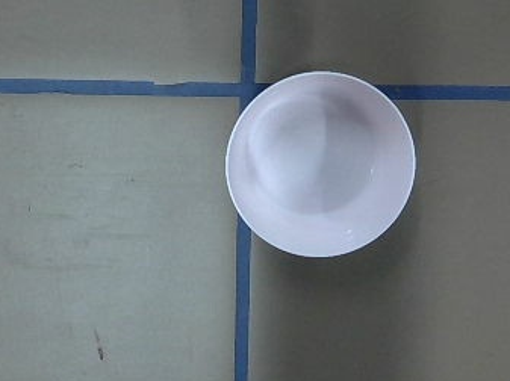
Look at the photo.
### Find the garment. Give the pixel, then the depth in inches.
I can't see the garment here.

### Depth reading at the pale pink bowl near (320, 164)? Roughly is fine.
19 inches

